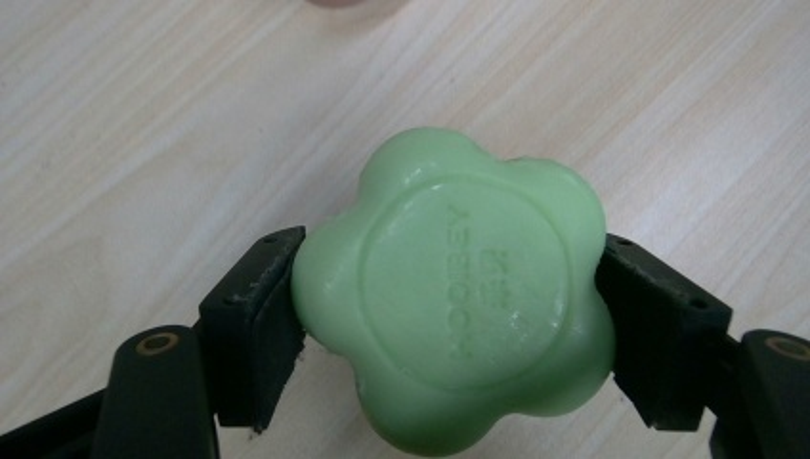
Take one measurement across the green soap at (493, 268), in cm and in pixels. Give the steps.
True span ≈ 5.9 cm
Edge pixels: (312, 335), (602, 229)
Apparent span = √((602 - 312)² + (335 - 229)²) = 309 px
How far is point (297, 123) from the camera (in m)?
0.148
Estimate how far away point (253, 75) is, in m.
0.149
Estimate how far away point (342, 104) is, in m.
0.149
